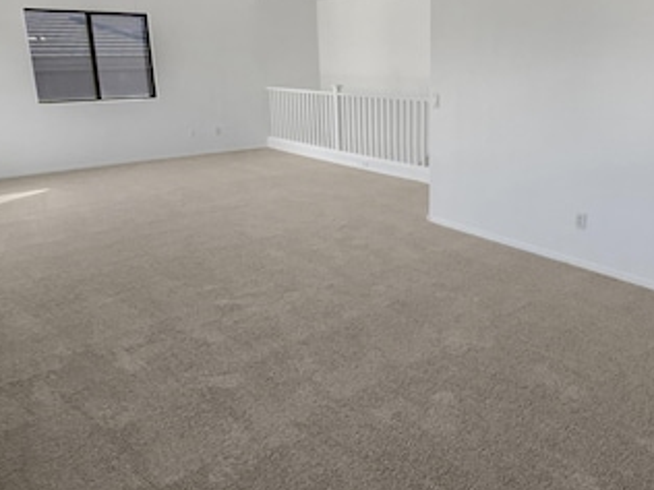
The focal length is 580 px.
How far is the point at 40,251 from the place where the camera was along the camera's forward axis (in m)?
4.86

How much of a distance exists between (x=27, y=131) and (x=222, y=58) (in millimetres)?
2708

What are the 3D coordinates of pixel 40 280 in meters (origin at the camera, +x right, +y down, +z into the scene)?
(-1.91, 0.21, 4.25)

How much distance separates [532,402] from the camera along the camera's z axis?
8.12 ft

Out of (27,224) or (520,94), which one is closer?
(520,94)

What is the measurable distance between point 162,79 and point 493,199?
5668mm

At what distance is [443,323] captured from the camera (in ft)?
10.5

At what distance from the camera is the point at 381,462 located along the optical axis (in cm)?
222

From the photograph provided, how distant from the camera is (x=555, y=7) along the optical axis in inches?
140

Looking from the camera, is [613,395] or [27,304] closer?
[613,395]

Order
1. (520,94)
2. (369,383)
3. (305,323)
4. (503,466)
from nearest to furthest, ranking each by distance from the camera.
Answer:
(503,466) < (369,383) < (305,323) < (520,94)

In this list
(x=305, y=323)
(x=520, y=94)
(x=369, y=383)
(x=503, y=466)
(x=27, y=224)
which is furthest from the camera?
(x=27, y=224)

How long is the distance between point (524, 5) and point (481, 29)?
0.43 meters

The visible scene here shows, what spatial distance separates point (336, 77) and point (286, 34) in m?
1.01

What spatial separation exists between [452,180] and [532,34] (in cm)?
141

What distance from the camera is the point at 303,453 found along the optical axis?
2316 mm

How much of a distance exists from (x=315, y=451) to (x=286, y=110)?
7.07 m

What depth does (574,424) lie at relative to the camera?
7.59ft

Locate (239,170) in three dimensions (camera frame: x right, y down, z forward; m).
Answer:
(-1.08, -1.00, 7.56)

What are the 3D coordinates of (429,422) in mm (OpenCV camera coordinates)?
(436, 716, 2412)

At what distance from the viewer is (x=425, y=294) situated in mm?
3599

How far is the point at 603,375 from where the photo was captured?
2.62 m
